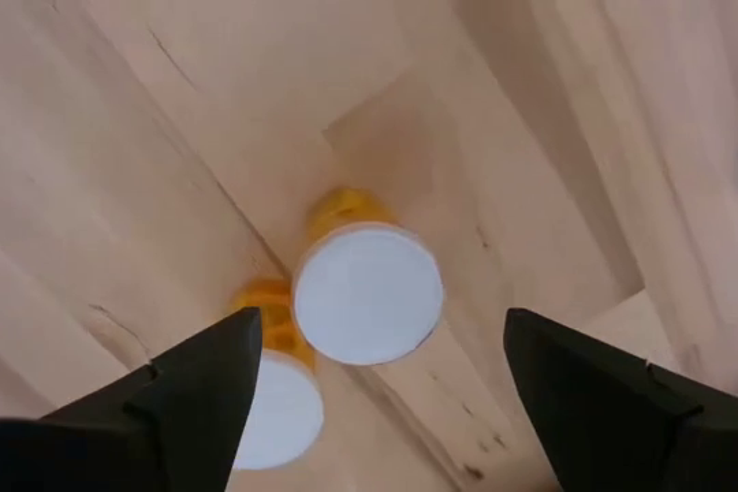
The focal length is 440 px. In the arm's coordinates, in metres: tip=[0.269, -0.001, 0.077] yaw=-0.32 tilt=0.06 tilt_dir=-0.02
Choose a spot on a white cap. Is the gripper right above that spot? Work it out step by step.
White cap: at (369, 289)
Spot straight below the gripper: (379, 286)
Offset right in the picture ≈ -0.003 m
Offset up in the picture ≈ -0.001 m
Picture right, in the arm's axes = (cos(yaw), sin(yaw)) = (cos(-0.32), sin(-0.32)) = (0.949, -0.315)
Picture up, in the arm's axes = (-sin(yaw), cos(yaw)) = (0.315, 0.949)
Move = offset right * picture right + offset up * picture up = -0.003 * (0.949, -0.315) + (-0.001) * (0.315, 0.949) = (-0.003, 0.000) m
Target = tip + move = (0.269, -0.001) + (-0.003, 0.000) = (0.266, -0.001) m
Length of the move = sqrt((-0.003)^2 + 0.000^2) = 0.003 m
Lined up (within 0.02 m)? 0.003 < 0.02, so yes
